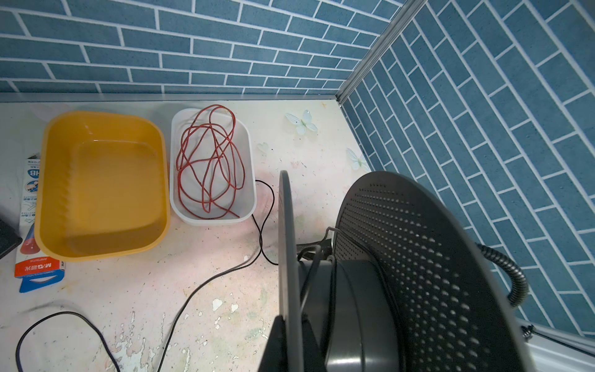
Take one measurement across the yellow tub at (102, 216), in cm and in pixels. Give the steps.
True span ≈ 24.2 cm
Edges: (99, 258), (110, 113)
Span in pixels = √((110 − 99)² + (258 − 113)²) = 145 px
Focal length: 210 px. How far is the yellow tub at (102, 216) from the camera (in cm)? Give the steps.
Depth = focal length × true span ÷ span in pixels = 210 × 24.2 ÷ 145 = 35.0 cm
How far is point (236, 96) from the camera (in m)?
0.627
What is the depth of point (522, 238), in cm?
53.3
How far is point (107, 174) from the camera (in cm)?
40.1
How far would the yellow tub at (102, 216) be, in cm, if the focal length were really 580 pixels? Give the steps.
Depth = focal length × true span ÷ span in pixels = 580 × 24.2 ÷ 145 = 96.8 cm
